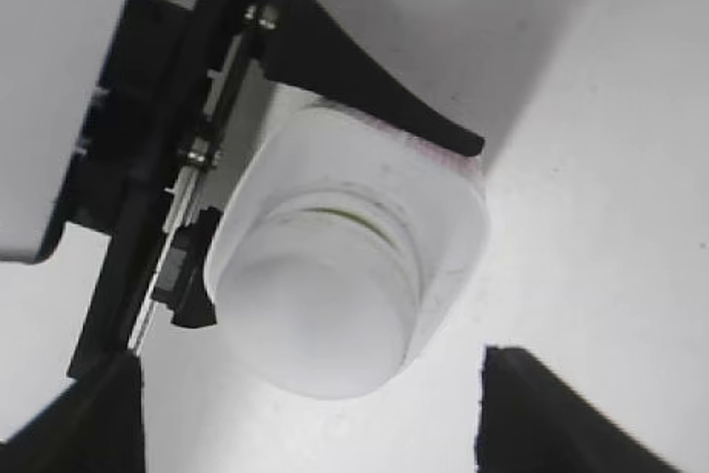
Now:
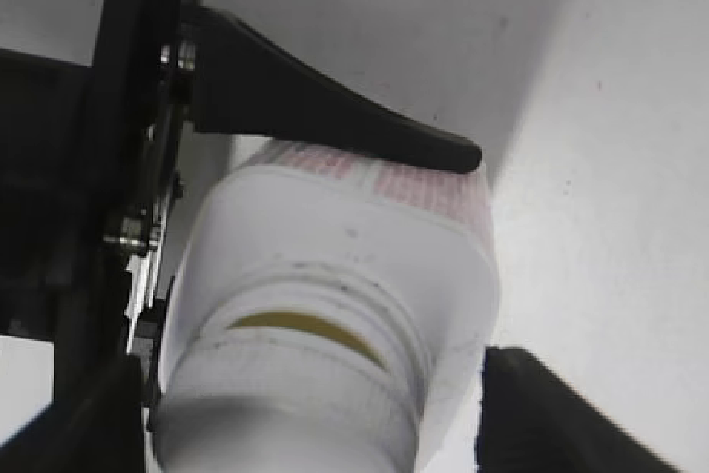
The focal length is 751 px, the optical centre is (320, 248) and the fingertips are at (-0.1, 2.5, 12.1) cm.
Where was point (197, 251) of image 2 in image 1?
[260, 167]
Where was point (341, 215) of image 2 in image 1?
[380, 155]
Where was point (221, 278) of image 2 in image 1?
[282, 186]
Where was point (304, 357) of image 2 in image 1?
[352, 235]
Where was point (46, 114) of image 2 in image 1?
[152, 41]
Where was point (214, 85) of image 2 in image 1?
[285, 44]
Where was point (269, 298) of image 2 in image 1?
[323, 200]
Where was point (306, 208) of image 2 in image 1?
[356, 141]
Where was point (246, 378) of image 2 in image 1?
[304, 243]
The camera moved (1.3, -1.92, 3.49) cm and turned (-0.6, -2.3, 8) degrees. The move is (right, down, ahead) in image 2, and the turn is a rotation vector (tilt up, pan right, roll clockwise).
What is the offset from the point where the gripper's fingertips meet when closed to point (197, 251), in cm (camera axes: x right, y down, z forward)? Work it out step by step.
In image 1: (260, 167)
Lens distortion: small
Corrected for the turn = (260, 167) rotated by (0.6, 2.3, -8) degrees = (279, 166)
Shift in y = 166 - 251 = -85 px
Pixels from centre = 166 - 248 = -82 px
Depth = (focal length × move down - pixels from centre × move ahead) / shift = (751 × (-1.92) - (-82) × 3.49) / (-85) = (-1441.92 - (-286.18)) / (-85) = -1155.74 / (-85) = 13.6 cm
Right of the camera = (x - centre x) × depth / focal length = (197 - 320) × 13.6 / 751 = -2.2 cm
Down from the camera = (y - centre y) × depth / focal length = (251 - 248) × 13.6 / 751 = 0.1 cm
Offset = (right, down, depth) - fingertips = (-2.2, 0.1, 13.6) - (-0.1, 2.5, 12.1) = (-2.1, -2.4, 1.5) cm
Between the fingers? no
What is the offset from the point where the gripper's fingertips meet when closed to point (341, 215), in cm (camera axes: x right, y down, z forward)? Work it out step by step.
In image 1: (380, 155)
Lens distortion: small
Corrected for the turn = (380, 155) rotated by (0.6, 2.3, -8) degrees = (396, 137)
Shift in y = 137 - 215 = -78 px
Pixels from centre = 137 - 248 = -111 px
Depth = (focal length × move down - pixels from centre × move ahead) / shift = (751 × (-1.92) - (-111) × 3.49) / (-78) = (-1441.92 - (-387.39)) / (-78) = -1054.53 / (-78) = 13.5 cm
Right of the camera = (x - centre x) × depth / focal length = (341 - 320) × 13.5 / 751 = 0.4 cm
Down from the camera = (y - centre y) × depth / focal length = (215 - 248) × 13.5 / 751 = -0.6 cm
Offset = (right, down, depth) - fingertips = (0.4, -0.6, 13.5) - (-0.1, 2.5, 12.1) = (0.5, -3.1, 1.4) cm
Between the fingers? no
